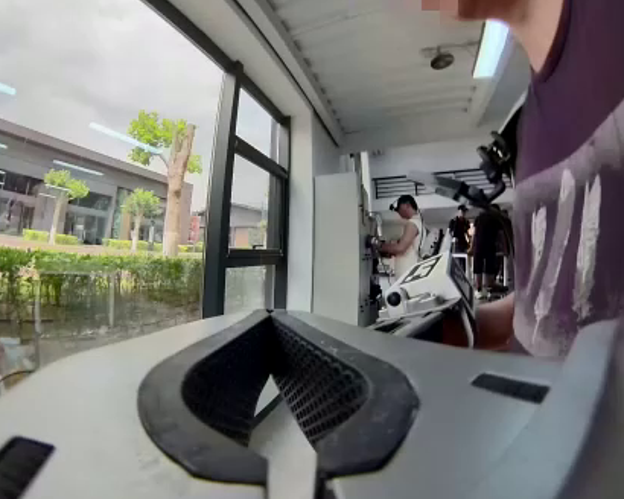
depth of the spot at pixel [184, 120] ... 3.4 ft.
camera range gap the spot at pixel [320, 273] over the spot at pixel [149, 73] ... 3.8 ft.
the spot at pixel [127, 306] or the spot at pixel [317, 140] in front ... The spot at pixel [127, 306].
sensor-to-spot at pixel [349, 120] distance ... 7.9 ft.
the spot at pixel [413, 134] range from camera ... 8.4 ft.
the spot at pixel [127, 306] → the spot at pixel [413, 134] length ... 10.4 ft.
